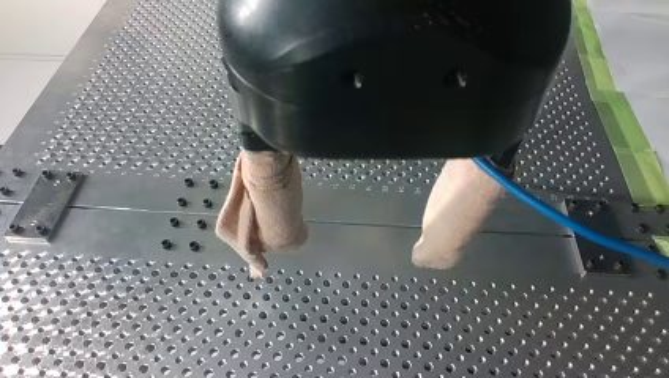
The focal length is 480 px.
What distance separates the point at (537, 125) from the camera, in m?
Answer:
0.649 meters.
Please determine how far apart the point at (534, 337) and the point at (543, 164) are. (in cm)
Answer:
24.0 centimeters.
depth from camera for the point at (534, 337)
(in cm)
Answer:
46.1 centimeters.
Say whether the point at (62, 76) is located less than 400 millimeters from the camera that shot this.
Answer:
No.
